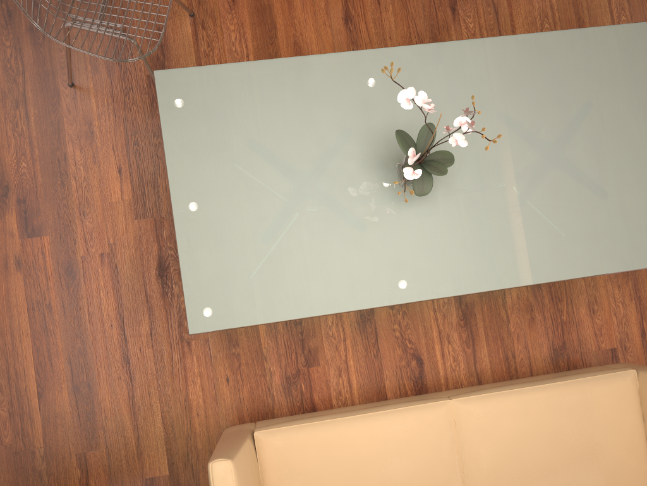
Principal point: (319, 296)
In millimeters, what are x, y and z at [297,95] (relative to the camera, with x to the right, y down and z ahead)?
(-77, -722, 1995)

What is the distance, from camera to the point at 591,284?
264 cm

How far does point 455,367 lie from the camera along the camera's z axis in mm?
2554

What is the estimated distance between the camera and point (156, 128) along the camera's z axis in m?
2.50

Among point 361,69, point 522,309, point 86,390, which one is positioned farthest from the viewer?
point 522,309

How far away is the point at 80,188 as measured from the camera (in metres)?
2.46

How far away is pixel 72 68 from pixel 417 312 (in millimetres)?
1896

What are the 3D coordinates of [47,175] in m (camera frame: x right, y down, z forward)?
(-1.19, -0.53, 2.45)

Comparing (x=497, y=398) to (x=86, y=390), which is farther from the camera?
(x=86, y=390)

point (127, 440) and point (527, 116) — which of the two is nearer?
point (527, 116)

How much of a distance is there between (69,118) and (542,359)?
2403mm

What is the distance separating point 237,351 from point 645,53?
2.02 meters

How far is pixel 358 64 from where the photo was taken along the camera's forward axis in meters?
2.02

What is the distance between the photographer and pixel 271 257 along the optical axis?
6.39ft

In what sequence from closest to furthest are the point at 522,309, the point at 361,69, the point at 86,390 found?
the point at 361,69, the point at 86,390, the point at 522,309

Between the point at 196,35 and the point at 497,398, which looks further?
the point at 196,35

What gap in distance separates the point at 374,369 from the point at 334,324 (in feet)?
0.90

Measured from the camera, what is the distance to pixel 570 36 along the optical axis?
210 centimetres

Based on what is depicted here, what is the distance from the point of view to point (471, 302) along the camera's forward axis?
102 inches

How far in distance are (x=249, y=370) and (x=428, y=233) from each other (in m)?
1.01

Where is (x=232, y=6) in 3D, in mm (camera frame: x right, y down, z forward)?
(-401, -1341, 2572)

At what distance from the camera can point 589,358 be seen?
103 inches

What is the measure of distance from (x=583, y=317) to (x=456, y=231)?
1.02 m
